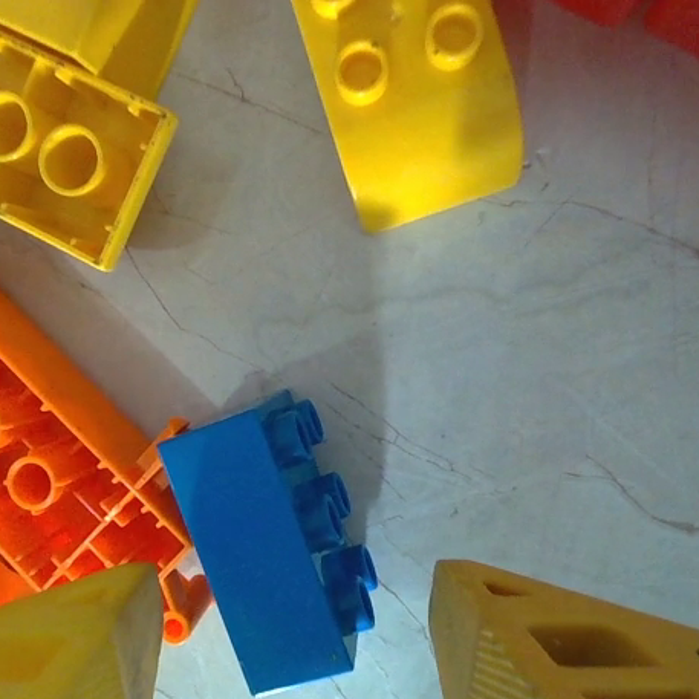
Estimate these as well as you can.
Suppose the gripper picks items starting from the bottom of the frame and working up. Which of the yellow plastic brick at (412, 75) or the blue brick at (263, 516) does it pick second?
the yellow plastic brick
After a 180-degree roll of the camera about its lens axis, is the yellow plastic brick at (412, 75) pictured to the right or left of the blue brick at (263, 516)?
left
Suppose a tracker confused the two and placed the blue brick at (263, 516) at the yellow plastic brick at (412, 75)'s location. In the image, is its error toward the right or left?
right
